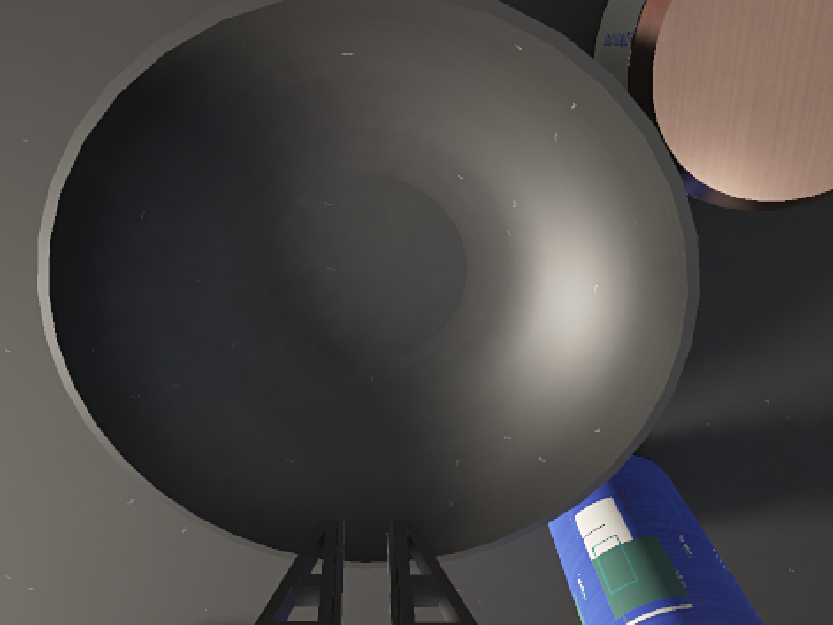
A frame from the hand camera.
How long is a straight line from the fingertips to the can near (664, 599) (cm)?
11.0 centimetres

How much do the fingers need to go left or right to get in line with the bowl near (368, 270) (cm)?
right: 0.1 centimetres

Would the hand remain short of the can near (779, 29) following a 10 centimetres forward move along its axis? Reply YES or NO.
NO

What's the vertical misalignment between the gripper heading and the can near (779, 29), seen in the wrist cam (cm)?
up: 10.1 centimetres

